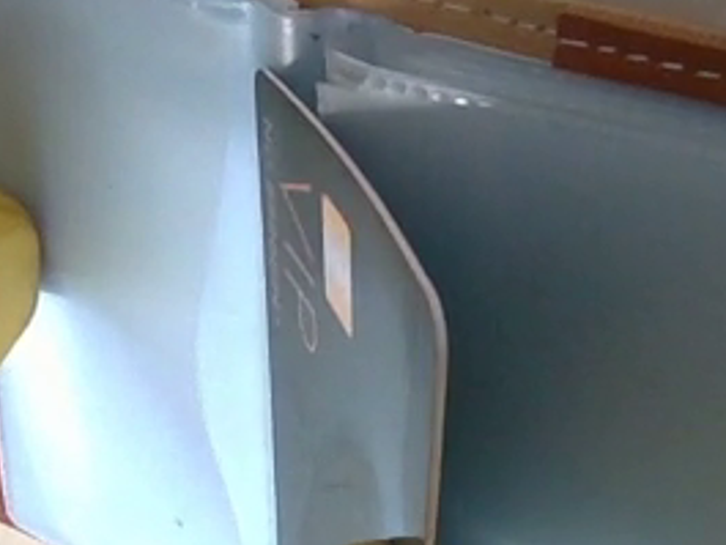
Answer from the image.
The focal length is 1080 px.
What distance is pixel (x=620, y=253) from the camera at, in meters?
Somewhere near 0.094m.
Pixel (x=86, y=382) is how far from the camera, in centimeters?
I'd say 15.4cm.
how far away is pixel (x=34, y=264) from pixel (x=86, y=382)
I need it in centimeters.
My estimate is 1.9cm.
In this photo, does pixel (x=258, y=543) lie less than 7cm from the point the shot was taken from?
no
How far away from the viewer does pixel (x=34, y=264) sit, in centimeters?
Somewhere near 14.6cm.
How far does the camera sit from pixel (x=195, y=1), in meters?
The camera is 0.115m from pixel (x=195, y=1).
